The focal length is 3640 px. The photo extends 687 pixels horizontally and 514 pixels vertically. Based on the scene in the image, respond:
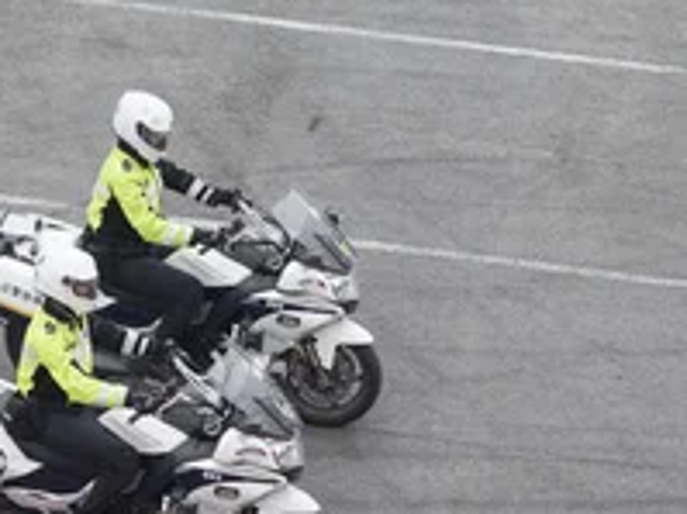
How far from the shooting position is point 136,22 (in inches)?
1081

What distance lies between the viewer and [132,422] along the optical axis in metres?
19.9

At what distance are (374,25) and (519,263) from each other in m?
3.96

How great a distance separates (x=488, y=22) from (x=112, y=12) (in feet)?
9.46

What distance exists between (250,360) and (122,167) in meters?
1.96

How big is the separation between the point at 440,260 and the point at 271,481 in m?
4.87

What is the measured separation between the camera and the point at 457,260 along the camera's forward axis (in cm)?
2436

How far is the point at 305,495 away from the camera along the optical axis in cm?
2000

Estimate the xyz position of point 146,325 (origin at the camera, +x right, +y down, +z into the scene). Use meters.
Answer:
(-1.19, 0.42, 22.11)

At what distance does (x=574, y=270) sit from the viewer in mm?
24359

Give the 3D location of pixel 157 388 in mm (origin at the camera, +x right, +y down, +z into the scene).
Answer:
(-1039, 732, 20307)

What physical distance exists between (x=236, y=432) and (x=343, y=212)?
524 centimetres

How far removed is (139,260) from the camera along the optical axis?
72.4ft

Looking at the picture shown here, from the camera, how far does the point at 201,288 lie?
72.3 feet

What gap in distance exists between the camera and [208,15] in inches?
1090

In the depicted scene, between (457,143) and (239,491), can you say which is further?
(457,143)

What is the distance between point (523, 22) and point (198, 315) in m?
6.77

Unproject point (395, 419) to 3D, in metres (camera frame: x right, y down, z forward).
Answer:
(0.32, 0.99, 22.28)

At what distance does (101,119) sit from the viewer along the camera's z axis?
25.9 meters

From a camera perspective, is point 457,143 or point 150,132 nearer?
point 150,132
